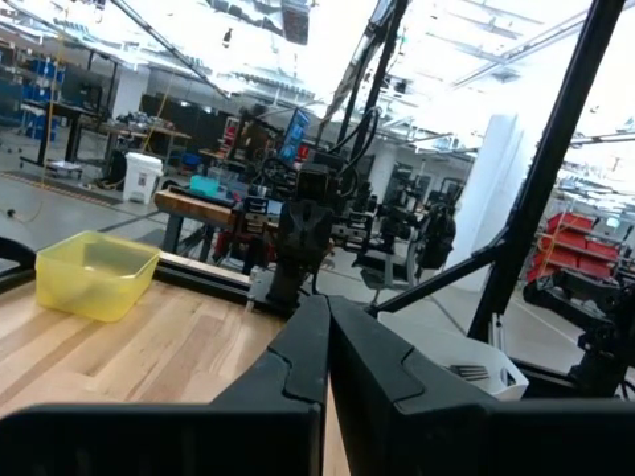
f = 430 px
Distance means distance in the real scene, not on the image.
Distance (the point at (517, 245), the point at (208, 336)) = 536 millimetres
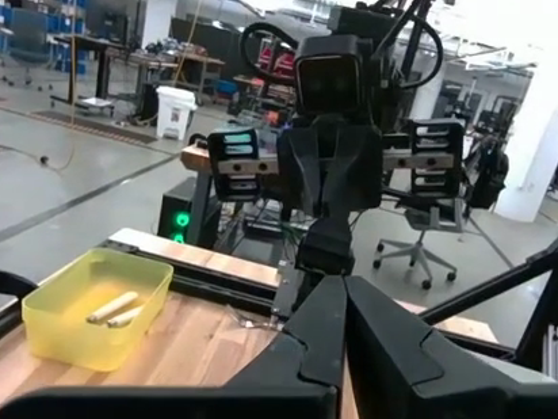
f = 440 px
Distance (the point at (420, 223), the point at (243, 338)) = 2583 millimetres
